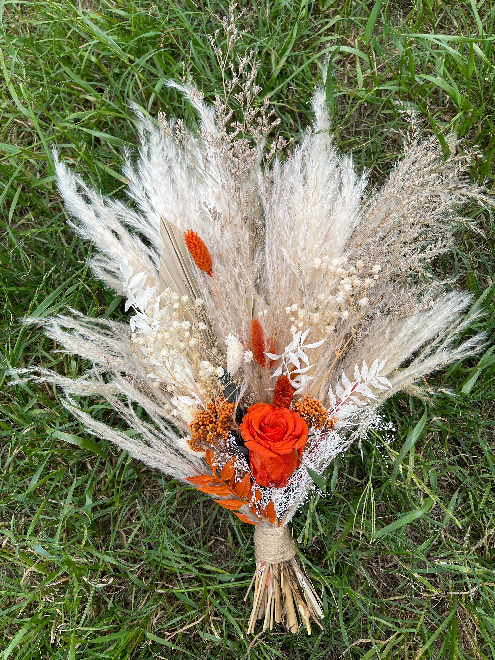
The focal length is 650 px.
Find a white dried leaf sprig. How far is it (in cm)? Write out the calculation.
Pixel: (135, 291)
Edges: (126, 257), (133, 331)
Apparent size = sqrt((133 - 126)^2 + (331 - 257)^2) = 74 px
Actual size ≈ 5.9 cm
Depth = focal length * actual size / apparent size = 650 * 5.9 / 74 = 51.8 cm
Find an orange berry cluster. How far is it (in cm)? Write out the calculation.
Pixel: (211, 424)
Edges: (191, 448), (232, 401)
Apparent size = sqrt((232 - 191)^2 + (448 - 401)^2) = 62 px
Actual size ≈ 4.9 cm
Depth = focal length * actual size / apparent size = 650 * 4.9 / 62 = 51.4 cm
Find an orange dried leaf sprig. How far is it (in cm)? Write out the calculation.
Pixel: (232, 490)
Edges: (204, 457), (274, 521)
Apparent size = sqrt((274 - 204)^2 + (521 - 457)^2) = 95 px
Actual size ≈ 7.8 cm
Depth = focal length * actual size / apparent size = 650 * 7.8 / 95 = 53.4 cm
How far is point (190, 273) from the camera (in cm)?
55.7
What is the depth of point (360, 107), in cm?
68.8
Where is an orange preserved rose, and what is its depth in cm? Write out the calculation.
Pixel: (273, 442)
Edges: (269, 403), (276, 487)
Apparent size = sqrt((276 - 269)^2 + (487 - 403)^2) = 84 px
Actual size ≈ 6.3 cm
Depth = focal length * actual size / apparent size = 650 * 6.3 / 84 = 48.8 cm
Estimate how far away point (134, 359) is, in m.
0.547
